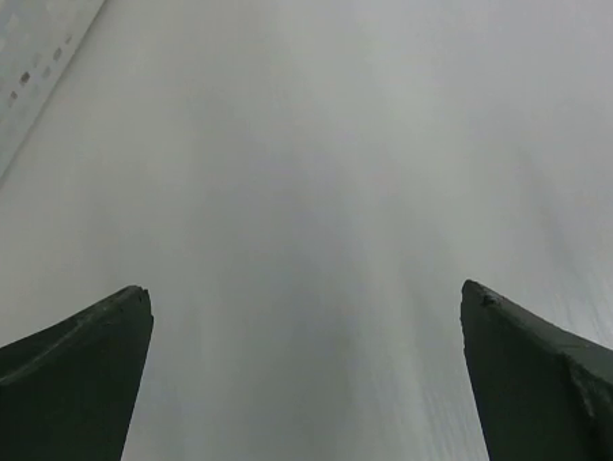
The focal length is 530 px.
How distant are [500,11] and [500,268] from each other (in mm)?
125

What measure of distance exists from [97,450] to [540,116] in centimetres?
21.6

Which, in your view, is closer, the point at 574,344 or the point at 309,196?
the point at 574,344

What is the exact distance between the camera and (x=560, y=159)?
0.751 ft

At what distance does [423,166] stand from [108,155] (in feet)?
0.476

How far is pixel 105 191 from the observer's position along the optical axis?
0.243m

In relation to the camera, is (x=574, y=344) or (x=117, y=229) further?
(x=117, y=229)

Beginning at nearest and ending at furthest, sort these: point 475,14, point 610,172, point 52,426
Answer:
point 52,426 → point 610,172 → point 475,14

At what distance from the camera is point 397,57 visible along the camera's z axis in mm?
249

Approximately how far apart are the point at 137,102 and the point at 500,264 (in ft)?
0.595

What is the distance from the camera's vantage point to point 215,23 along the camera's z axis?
0.262m

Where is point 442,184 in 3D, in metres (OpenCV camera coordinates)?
(0.059, -0.020, 0.230)

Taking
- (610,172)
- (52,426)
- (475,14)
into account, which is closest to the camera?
(52,426)

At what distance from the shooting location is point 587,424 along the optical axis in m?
0.081

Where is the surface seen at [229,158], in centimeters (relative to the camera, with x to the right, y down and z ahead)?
(-3.5, -3.3, 24.2)

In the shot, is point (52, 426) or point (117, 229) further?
point (117, 229)

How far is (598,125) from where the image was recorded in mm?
232

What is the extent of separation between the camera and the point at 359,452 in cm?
20.4

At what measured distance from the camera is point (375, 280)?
221mm

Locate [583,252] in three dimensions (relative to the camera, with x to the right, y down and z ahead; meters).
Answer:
(0.114, 0.009, 0.218)

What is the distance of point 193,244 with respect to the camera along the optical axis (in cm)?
23.2

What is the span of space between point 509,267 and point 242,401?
12.1 cm

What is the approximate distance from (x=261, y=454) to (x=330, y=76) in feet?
0.550
